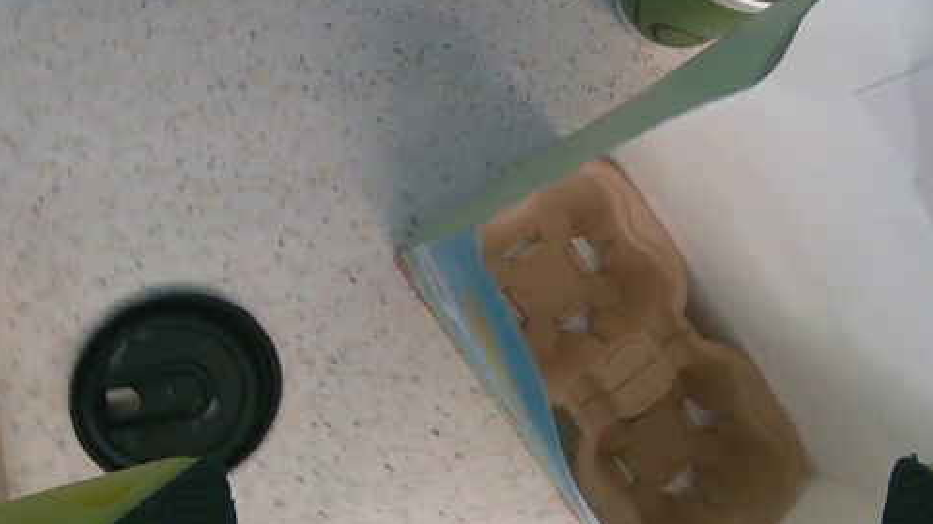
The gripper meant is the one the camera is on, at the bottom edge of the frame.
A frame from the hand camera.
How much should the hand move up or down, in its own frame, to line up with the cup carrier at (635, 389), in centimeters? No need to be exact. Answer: down 16
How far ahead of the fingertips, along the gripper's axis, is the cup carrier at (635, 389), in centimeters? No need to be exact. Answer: 21
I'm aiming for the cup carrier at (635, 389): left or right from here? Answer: right
